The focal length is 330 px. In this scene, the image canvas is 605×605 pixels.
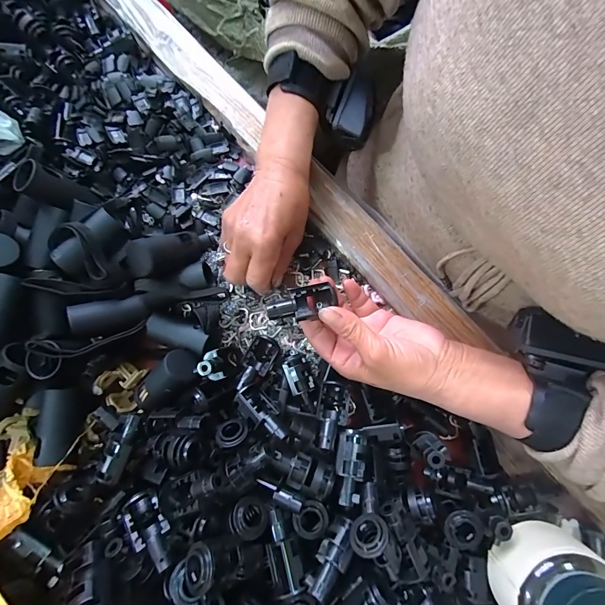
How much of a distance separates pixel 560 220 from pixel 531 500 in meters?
0.248

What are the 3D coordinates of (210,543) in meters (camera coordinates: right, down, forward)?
(-0.059, 0.155, 0.215)

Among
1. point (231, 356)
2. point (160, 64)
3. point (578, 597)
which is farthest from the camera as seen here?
point (160, 64)

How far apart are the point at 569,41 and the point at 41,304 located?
39.4cm

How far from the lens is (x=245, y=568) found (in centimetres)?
23.3

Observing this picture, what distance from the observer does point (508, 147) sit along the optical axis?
16.3 centimetres

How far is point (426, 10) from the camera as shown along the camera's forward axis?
19.0 cm

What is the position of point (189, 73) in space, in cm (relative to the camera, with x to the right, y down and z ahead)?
(-12.0, -24.3, 35.4)

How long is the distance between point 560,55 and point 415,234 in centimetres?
16.9

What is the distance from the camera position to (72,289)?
0.290 meters

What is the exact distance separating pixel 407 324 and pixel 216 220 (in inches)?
8.24

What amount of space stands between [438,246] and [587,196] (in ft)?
0.420

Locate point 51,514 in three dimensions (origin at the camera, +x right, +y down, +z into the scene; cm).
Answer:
(-19.5, 16.5, 25.9)

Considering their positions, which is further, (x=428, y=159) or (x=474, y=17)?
(x=428, y=159)

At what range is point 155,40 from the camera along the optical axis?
0.361 meters

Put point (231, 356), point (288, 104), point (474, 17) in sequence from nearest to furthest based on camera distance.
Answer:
1. point (474, 17)
2. point (288, 104)
3. point (231, 356)

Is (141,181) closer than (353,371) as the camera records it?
No

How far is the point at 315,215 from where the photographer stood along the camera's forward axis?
325 mm

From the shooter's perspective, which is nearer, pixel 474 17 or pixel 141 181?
pixel 474 17

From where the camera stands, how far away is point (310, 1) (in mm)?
256

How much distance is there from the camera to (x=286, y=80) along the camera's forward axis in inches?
10.60

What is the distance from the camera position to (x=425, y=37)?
0.188 m

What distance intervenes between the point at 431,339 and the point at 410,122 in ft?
0.498
